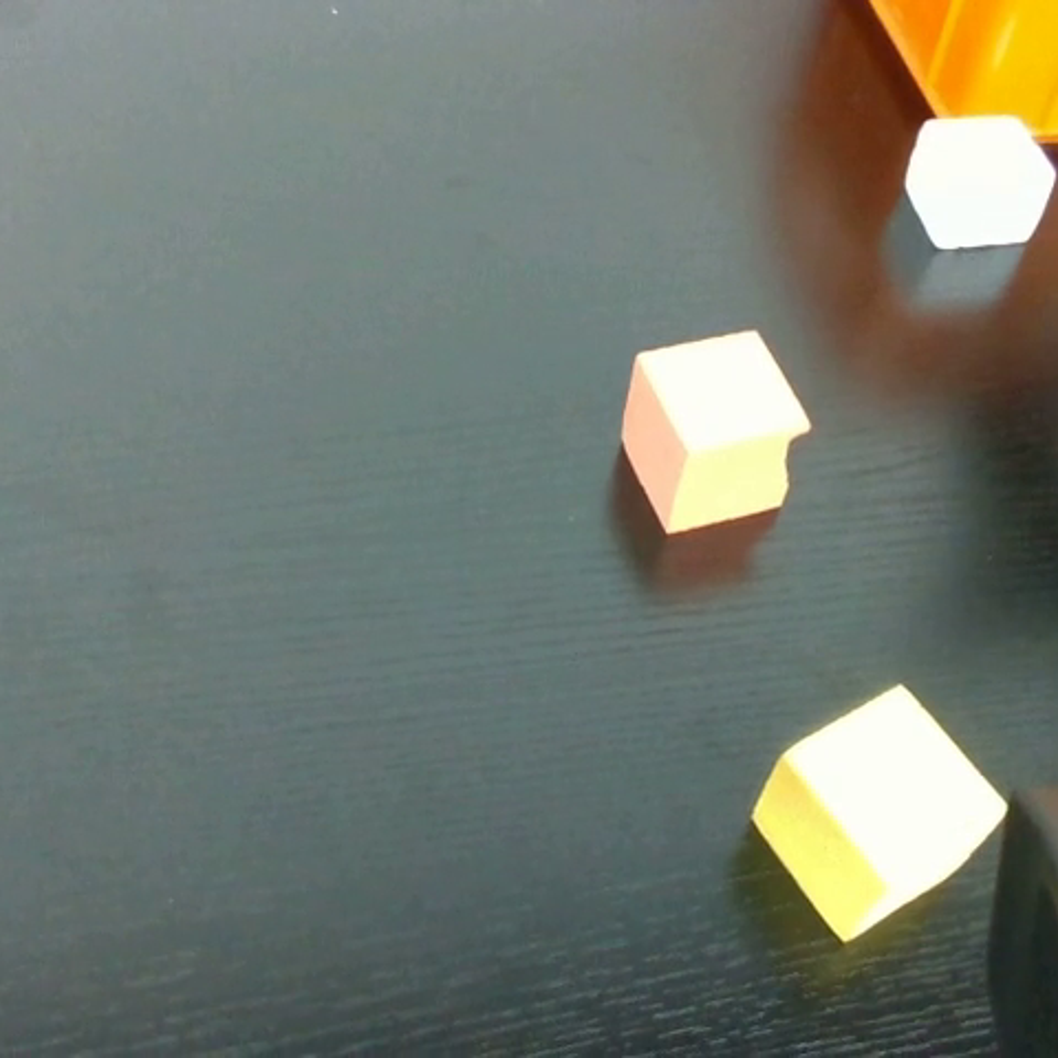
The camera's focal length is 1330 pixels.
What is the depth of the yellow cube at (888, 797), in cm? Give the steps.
Real size ≈ 5.0 cm
Endpoints: (787, 872), (958, 747)
Apparent size = √((958 − 787)² + (872 − 747)²) = 212 px
Depth = focal length × real size ÷ apparent size = 1330 × 5.0 ÷ 212 = 31.4 cm
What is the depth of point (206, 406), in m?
0.393
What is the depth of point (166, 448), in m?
0.382
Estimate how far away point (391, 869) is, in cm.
31.3
